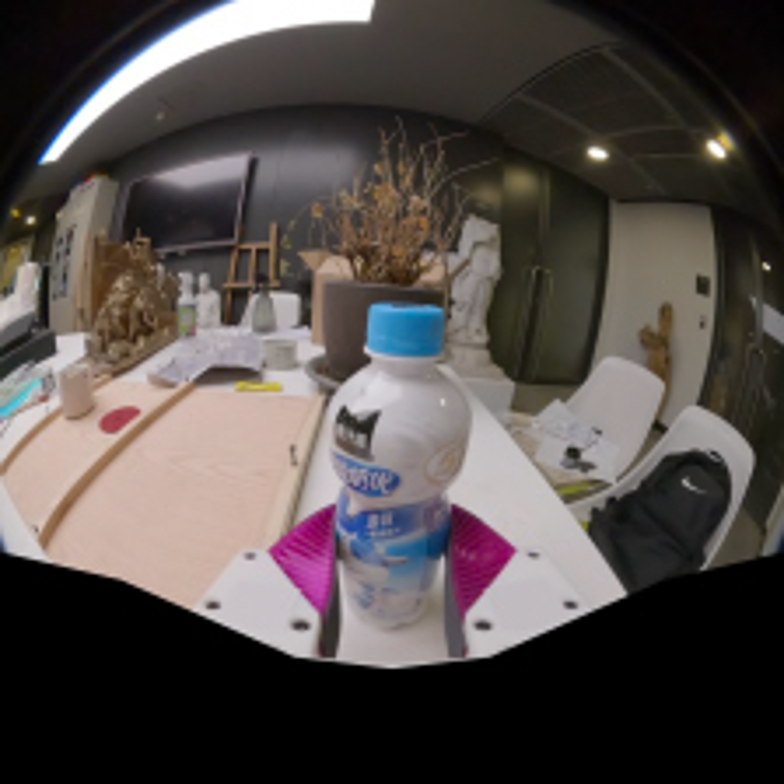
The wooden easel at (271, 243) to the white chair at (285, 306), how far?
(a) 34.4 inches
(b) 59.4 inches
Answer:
a
